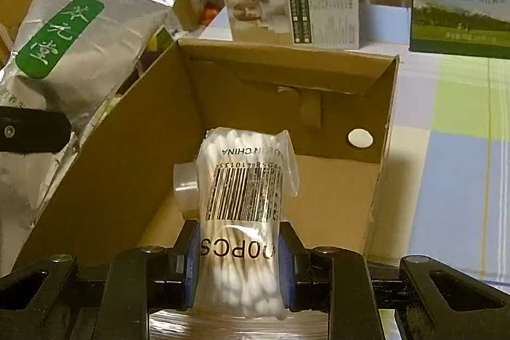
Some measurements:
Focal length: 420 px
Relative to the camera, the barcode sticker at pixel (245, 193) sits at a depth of 13.4 centimeters.
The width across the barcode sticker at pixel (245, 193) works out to 2.3 centimeters.
